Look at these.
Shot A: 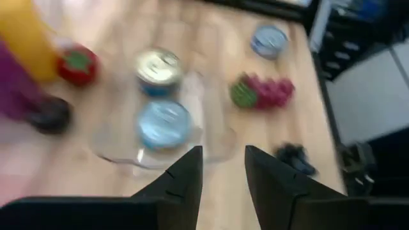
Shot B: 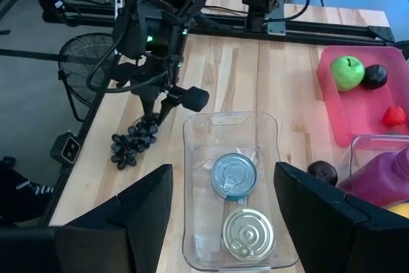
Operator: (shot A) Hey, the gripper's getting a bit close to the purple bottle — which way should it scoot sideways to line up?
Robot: Left
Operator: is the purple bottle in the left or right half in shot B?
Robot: Right
